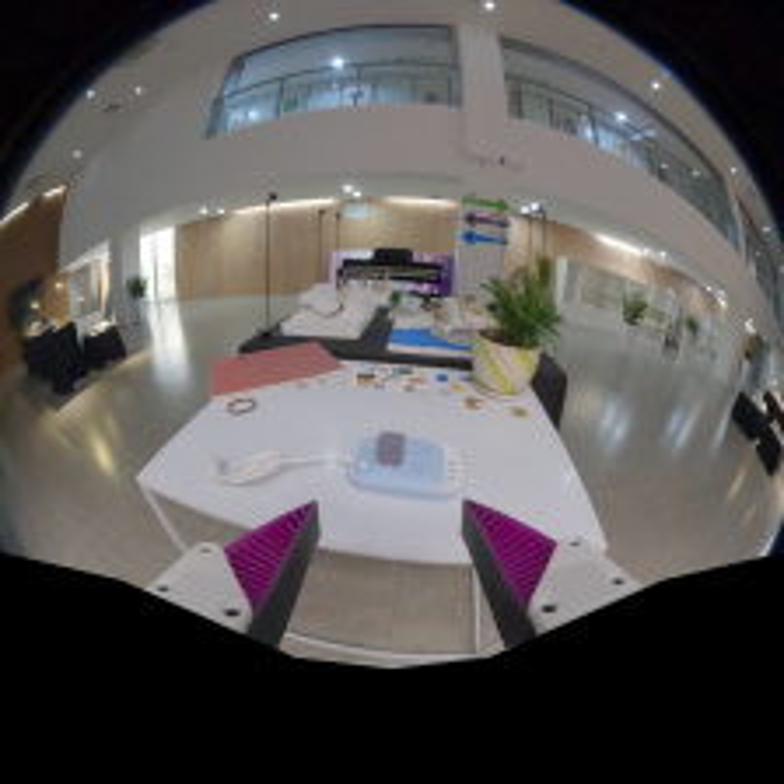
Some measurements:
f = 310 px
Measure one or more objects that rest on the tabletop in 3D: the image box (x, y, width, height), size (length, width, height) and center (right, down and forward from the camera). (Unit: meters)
light blue power strip: [350, 438, 116, 62], [0.181, 0.099, 0.033], [0.026, 0.126, 0.483] m

